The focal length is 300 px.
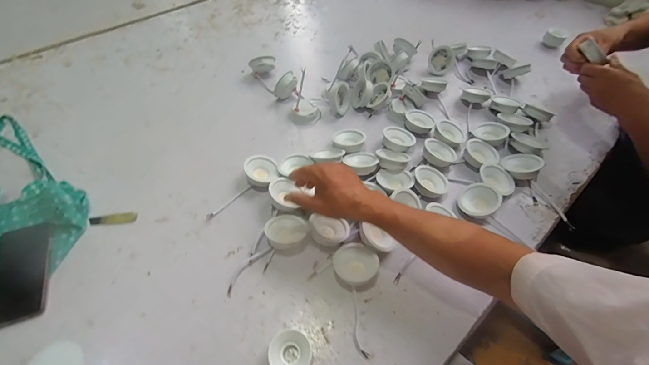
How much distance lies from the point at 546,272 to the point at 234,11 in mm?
1102

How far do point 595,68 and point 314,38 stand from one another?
0.690 m

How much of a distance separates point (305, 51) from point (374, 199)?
0.625 meters

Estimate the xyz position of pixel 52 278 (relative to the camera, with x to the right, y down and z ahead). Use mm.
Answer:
(-440, 156, 486)

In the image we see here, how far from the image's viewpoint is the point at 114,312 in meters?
0.461

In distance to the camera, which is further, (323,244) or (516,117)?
(516,117)

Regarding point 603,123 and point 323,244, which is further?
point 603,123

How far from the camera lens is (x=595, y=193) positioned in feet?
2.216

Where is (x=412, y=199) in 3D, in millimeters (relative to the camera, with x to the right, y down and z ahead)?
(163, 31, 552)

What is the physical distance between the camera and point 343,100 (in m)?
0.735

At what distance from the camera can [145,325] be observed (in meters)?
0.447

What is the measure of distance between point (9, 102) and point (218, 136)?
1.715ft

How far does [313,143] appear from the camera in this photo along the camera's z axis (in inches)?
26.52

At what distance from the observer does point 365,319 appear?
0.459 metres

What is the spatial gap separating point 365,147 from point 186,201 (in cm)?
38.7

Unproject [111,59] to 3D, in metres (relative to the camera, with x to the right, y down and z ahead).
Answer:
(-0.587, -0.340, 0.828)

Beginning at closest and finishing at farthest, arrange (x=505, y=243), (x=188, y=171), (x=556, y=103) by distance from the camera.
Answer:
1. (x=505, y=243)
2. (x=188, y=171)
3. (x=556, y=103)

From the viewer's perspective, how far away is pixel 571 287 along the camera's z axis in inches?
11.30

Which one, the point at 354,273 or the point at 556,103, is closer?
the point at 354,273

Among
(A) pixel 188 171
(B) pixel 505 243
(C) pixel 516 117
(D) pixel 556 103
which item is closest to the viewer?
(B) pixel 505 243

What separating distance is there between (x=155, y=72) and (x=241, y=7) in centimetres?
40.7

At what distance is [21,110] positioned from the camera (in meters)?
0.698

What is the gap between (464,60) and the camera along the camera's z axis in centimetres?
87.0
